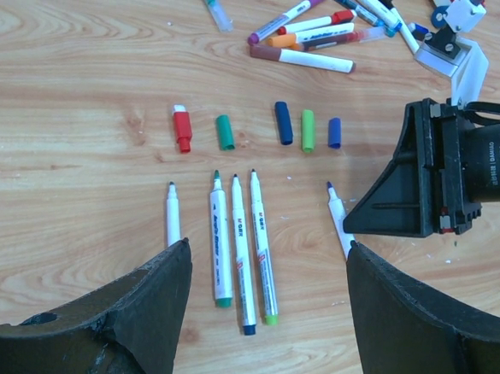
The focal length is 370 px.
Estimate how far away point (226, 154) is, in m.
0.327
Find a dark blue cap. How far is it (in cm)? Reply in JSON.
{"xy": [280, 107], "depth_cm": 35.3}
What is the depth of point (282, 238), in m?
0.323
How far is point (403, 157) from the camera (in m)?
0.279
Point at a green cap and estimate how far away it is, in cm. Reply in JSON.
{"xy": [222, 121], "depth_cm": 32.5}
